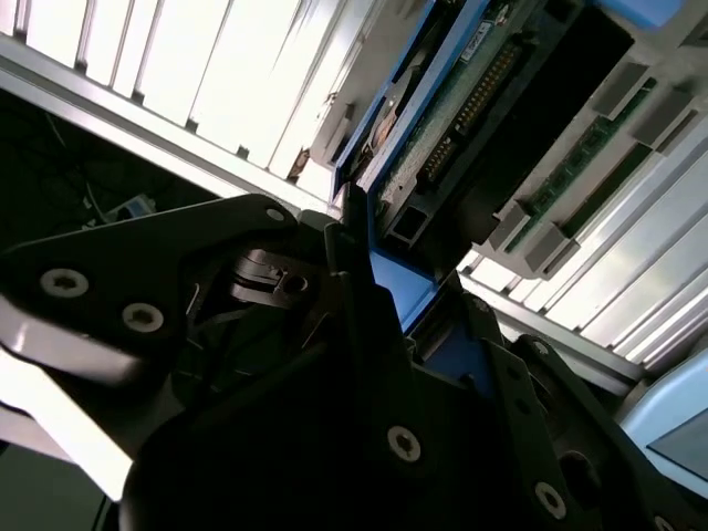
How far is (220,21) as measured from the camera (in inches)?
10.87

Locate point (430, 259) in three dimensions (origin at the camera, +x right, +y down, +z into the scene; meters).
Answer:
(0.025, -0.001, 0.141)

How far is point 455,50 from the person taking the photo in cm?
13.6

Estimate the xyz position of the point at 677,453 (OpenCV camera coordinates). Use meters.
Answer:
(0.308, 0.180, 0.411)

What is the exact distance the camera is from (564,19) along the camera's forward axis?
104 millimetres

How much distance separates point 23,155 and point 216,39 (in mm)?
1233

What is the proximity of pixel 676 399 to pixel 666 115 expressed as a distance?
0.249m

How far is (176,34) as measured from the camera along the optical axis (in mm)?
281

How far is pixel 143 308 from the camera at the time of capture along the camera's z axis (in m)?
0.070

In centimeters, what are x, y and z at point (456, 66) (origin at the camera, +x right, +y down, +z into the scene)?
(3.2, -6.1, 13.5)

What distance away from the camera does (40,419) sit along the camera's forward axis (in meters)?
0.070

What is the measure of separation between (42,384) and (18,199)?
59.77 inches

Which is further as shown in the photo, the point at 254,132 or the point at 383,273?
the point at 254,132

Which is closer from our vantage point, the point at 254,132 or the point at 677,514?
the point at 677,514

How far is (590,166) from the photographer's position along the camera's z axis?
0.303 meters

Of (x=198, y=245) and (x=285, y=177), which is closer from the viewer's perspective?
(x=198, y=245)

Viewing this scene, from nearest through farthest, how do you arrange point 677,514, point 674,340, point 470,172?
point 677,514, point 470,172, point 674,340

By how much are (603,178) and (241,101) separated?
0.852 feet

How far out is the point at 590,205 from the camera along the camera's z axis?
12.27 inches

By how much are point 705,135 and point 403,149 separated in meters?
0.272

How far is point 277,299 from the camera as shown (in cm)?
10.9

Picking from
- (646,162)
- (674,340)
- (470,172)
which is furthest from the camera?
(674,340)

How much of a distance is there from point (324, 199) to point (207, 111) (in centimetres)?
10.3
